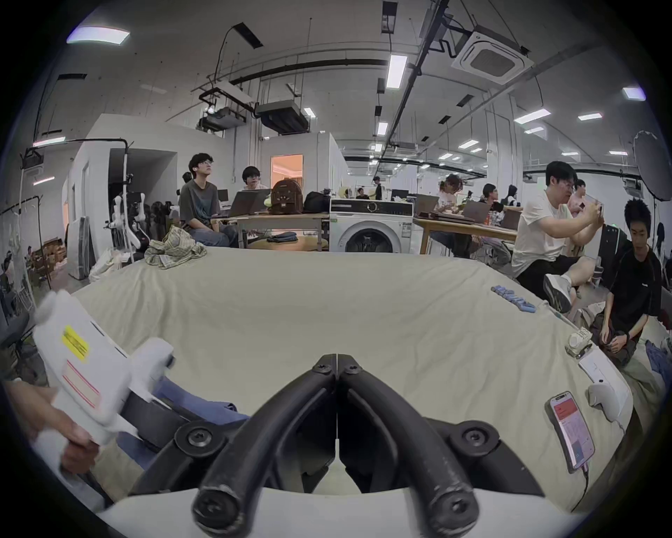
Find the distance between the spot at pixel (278,144) and the spot at pixel (172,352). Use feet. Digits only.

22.5

I need to know which of the spot at pixel (205,115) and the spot at pixel (270,148) is farther from the camera.

spot at pixel (270,148)

For this image, determine the depth of the spot at pixel (376,223). Use feet. Digits only.

4.4

Distance, the spot at pixel (497,267) to the spot at pixel (205,115) in feet? Digits only.

24.1

The spot at pixel (497,267) or the spot at pixel (331,111), which one's closer?

spot at pixel (497,267)

How far are the spot at pixel (376,223) and the spot at pixel (270,148) from each other in feet? Digits only.

19.8

Please tell me the depth of the spot at pixel (172,352) as seen from the camera. Use feet. Digits only.

0.9

What's the range from the camera to the spot at pixel (278,144) in feet? Digits only.

17.9

